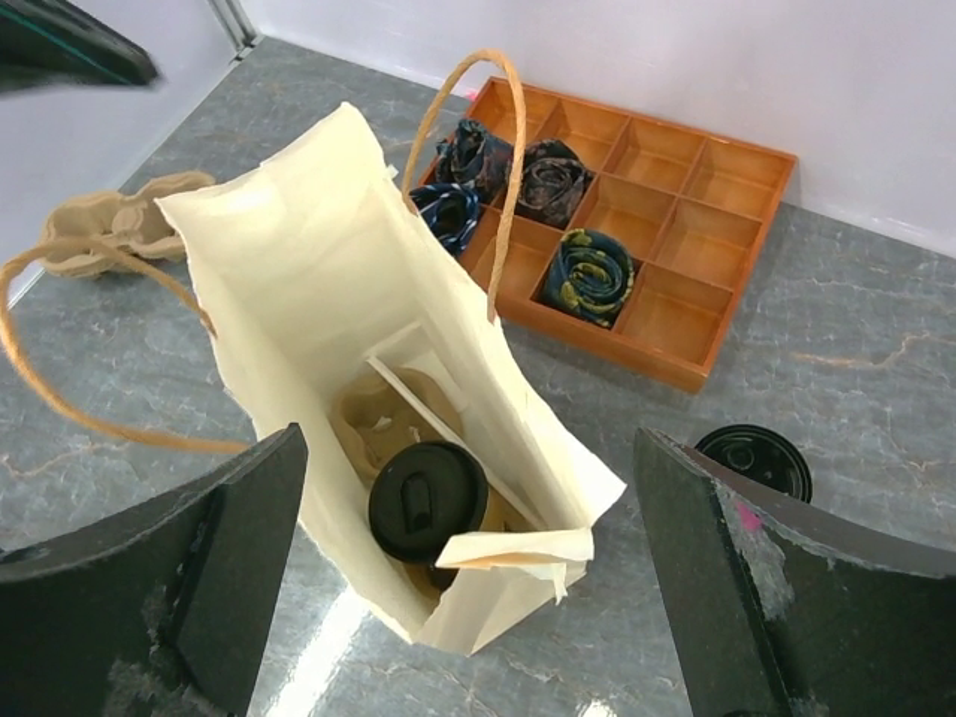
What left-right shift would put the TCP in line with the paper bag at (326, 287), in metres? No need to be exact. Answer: 0.10 to the left
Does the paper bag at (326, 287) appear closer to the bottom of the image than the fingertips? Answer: no
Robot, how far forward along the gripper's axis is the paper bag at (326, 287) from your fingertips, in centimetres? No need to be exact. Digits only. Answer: 22
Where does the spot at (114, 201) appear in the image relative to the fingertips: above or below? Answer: above
